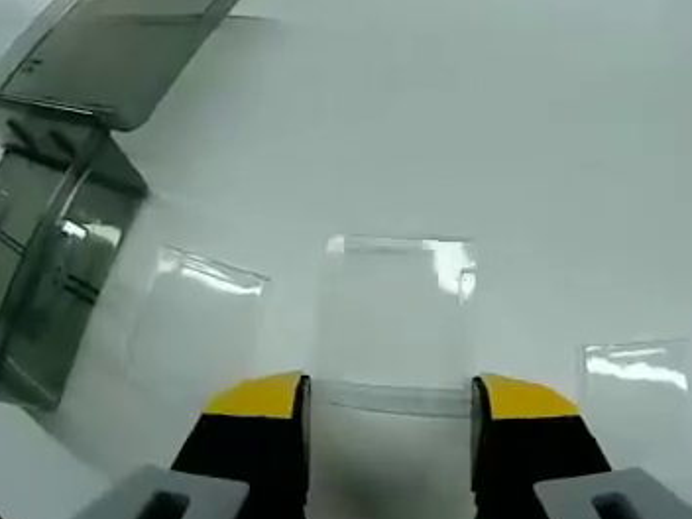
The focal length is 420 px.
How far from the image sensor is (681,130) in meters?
0.151

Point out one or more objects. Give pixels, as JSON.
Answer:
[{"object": "thin clear divider sheet", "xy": [394, 305]}]

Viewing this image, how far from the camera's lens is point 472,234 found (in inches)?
5.81

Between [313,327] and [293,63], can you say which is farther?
[293,63]

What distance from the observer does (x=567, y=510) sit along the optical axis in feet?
0.168

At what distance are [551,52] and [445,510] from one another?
0.214 metres

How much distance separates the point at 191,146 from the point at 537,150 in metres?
0.155

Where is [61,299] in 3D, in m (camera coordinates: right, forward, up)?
(-0.108, 0.131, -0.020)

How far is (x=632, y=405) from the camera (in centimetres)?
11.6

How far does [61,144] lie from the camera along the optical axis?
0.528ft

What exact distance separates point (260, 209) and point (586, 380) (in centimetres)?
13.8

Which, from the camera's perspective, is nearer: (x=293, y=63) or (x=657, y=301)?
(x=657, y=301)

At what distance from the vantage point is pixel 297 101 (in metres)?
0.180

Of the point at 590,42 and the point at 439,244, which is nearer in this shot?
the point at 439,244

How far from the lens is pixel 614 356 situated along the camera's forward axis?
0.406 ft

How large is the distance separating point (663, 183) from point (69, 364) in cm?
26.8

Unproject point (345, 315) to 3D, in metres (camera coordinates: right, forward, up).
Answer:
(0.000, 0.142, -0.019)

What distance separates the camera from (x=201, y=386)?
0.454 feet
